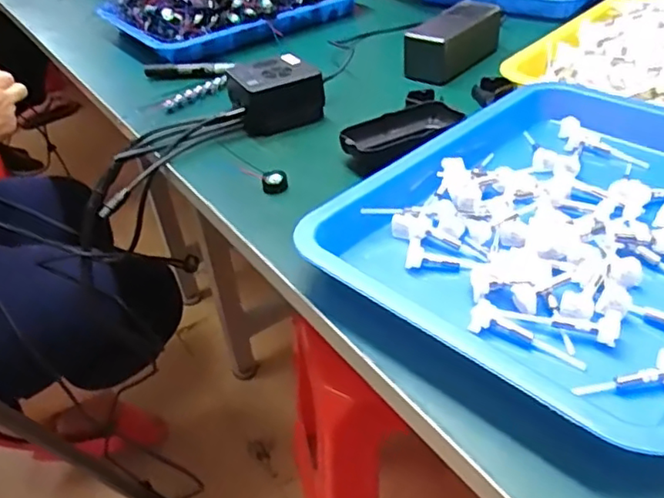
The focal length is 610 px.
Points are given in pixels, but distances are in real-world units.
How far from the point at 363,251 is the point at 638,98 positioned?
12.08 inches

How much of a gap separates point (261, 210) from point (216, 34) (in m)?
0.376

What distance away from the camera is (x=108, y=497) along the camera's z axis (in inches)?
44.26

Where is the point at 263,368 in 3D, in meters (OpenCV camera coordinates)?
(-0.146, 0.257, 1.308)

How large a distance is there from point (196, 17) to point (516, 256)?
1.840 feet

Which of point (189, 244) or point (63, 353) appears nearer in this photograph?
point (63, 353)

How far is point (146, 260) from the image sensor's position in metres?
0.865

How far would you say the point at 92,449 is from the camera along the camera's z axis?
1.057 meters

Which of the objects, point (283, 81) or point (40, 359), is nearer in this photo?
point (283, 81)

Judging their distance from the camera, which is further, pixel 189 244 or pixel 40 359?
pixel 189 244

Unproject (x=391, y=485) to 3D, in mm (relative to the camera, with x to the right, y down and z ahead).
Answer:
(101, 401, 1034)

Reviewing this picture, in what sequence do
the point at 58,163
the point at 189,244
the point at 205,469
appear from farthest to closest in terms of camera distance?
the point at 58,163 > the point at 189,244 > the point at 205,469

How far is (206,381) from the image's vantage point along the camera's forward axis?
1.370 meters

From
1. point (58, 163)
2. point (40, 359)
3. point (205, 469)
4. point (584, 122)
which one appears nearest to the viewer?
point (584, 122)

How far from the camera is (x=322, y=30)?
85.4 cm

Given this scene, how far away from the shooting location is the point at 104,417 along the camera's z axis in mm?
1051

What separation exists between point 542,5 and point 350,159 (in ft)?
1.434

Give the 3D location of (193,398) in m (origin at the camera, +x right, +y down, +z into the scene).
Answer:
(-0.304, 0.329, 1.336)

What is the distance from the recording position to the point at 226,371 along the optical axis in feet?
4.417

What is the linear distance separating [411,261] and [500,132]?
0.635ft

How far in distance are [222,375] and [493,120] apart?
97.3 centimetres

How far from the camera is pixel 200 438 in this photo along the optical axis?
124.7cm

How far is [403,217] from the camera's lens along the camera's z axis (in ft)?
1.421
